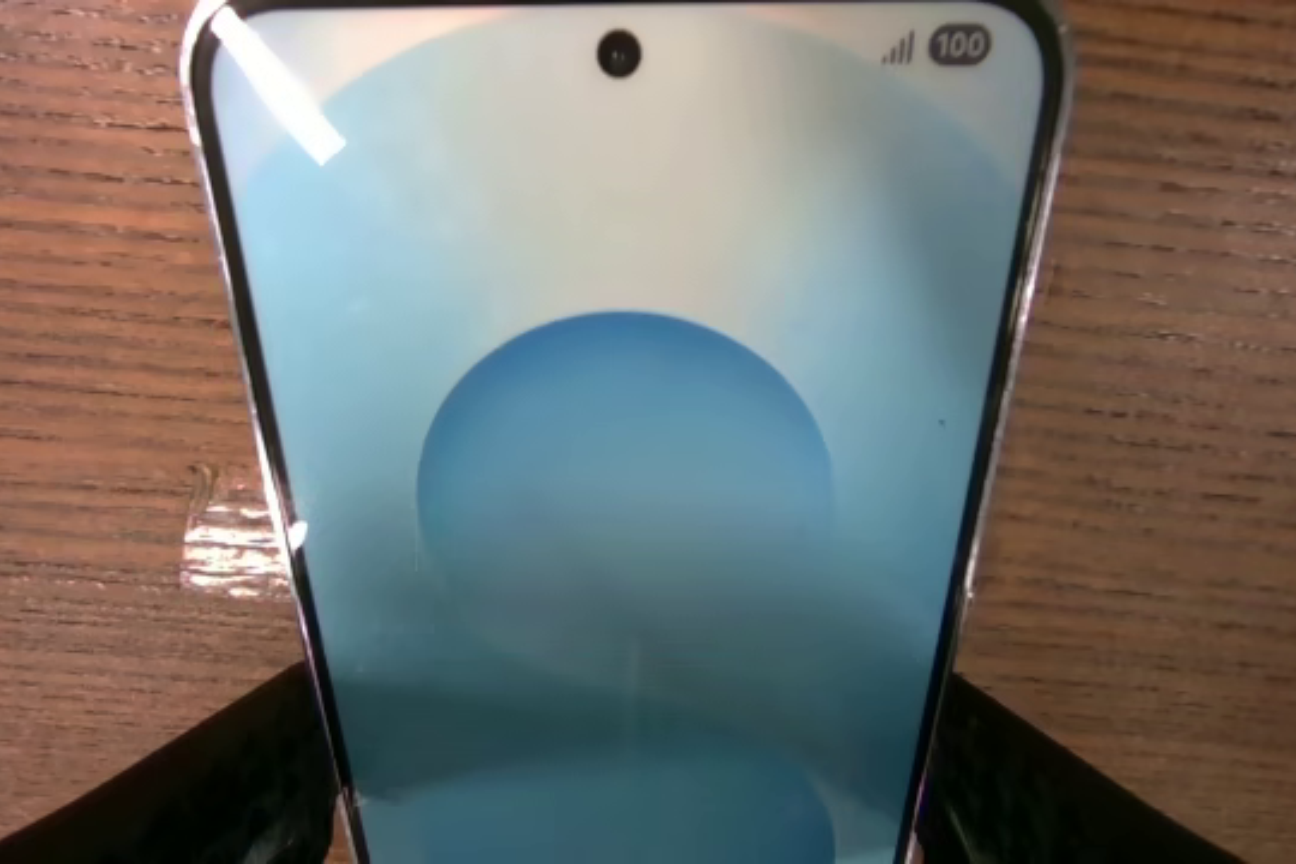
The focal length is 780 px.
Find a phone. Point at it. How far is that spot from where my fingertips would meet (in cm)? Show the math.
Where the fingertips would meet: at (625, 709), depth ~ 9.5 cm
Phone: at (627, 236), depth ~ 6.6 cm
Ahead = object depth - fingertip depth = 6.6 - 9.5 = -2.9 cm
Right of the fingertips ~ 0.1 cm
Down from the fingertips ~ -5.0 cm
Distance = sqrt(ahead**2 + right**2 + down**2) = sqrt((-2.9)**2 + 0.1**2 + (-5.0)**2) = 5.8 cm
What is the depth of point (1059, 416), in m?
0.083
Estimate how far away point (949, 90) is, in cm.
6.1
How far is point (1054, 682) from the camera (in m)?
0.097
